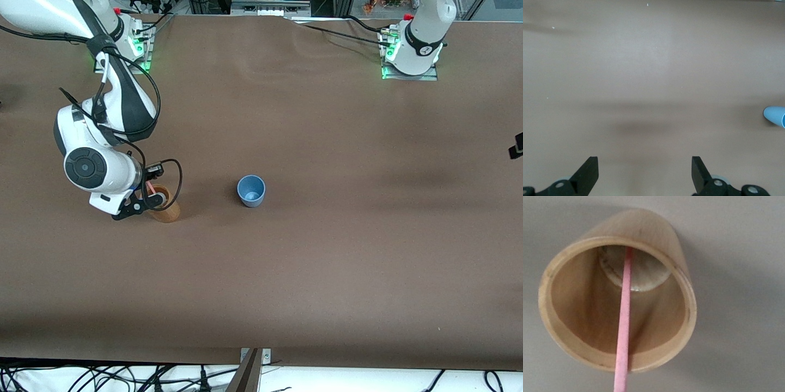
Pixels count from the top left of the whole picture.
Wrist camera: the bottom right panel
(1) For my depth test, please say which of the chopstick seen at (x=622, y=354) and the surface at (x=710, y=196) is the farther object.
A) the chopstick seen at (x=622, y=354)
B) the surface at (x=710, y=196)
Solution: B)
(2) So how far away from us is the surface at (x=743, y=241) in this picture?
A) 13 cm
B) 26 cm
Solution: B)
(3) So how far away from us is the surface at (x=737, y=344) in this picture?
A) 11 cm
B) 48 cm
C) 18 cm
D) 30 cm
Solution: D)
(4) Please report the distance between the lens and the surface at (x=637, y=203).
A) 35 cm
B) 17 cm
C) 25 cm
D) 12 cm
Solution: C)
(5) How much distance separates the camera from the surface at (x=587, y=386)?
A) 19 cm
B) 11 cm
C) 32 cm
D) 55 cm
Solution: C)
